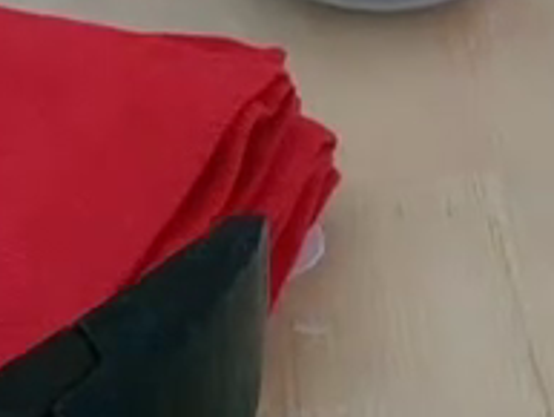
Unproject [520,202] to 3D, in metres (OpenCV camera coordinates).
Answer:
(0.050, -0.001, 0.187)

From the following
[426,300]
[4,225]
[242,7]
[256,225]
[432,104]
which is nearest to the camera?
[256,225]

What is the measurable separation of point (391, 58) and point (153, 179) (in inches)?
3.38

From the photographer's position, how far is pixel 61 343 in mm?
76

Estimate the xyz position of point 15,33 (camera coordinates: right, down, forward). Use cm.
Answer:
(-4.7, -3.2, 17.1)

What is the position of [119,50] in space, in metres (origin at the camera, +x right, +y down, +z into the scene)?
(-0.027, -0.028, 0.162)

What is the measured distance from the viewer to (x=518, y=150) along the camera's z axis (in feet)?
0.638

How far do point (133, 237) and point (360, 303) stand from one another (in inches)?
2.13

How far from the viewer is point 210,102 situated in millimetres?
148

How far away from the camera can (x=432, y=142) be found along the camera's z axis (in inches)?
7.77

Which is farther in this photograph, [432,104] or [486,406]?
[432,104]

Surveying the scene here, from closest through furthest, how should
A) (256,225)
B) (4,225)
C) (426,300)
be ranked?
(256,225)
(4,225)
(426,300)

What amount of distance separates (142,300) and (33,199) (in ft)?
0.235

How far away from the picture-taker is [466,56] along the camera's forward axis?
0.210 metres

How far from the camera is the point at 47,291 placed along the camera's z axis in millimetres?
140

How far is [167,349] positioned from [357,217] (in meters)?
0.116

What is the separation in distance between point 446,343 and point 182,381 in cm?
10.5

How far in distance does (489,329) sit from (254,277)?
89 millimetres

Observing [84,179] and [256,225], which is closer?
[256,225]

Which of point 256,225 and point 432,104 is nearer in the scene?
point 256,225

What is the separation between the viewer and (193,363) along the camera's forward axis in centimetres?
7.7

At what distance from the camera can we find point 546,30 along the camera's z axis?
8.42 inches

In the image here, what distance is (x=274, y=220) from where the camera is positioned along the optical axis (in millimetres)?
151
